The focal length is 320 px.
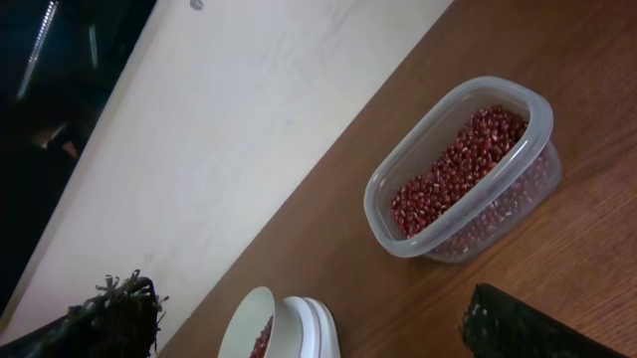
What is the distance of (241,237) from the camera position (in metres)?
0.746

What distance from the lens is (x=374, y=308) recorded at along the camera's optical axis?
0.341 meters

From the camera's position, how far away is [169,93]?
58.1cm

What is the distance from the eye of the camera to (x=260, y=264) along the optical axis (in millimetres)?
649

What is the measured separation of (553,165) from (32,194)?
0.856 meters

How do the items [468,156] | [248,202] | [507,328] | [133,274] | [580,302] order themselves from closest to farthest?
[507,328], [580,302], [468,156], [248,202], [133,274]

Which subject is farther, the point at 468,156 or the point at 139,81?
the point at 139,81

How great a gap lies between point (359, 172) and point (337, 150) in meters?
0.118

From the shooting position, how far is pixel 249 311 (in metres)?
0.406

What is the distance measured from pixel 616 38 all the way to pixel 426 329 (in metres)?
0.301

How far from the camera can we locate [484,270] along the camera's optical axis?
26.5 centimetres

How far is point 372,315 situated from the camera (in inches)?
13.32

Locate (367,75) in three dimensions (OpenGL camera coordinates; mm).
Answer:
(97, 193, -601)

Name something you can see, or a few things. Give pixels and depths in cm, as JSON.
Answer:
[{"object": "pale wall", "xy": [230, 130], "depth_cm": 62.5}, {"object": "bowl", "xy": [250, 318], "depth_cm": 40.7}, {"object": "tub", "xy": [383, 213], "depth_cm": 31.1}]

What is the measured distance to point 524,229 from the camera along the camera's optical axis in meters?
0.255

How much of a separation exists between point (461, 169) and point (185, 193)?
56.4 centimetres

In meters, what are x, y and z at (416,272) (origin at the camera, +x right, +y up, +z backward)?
(0.100, -0.094, -0.321)

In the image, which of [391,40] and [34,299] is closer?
[391,40]
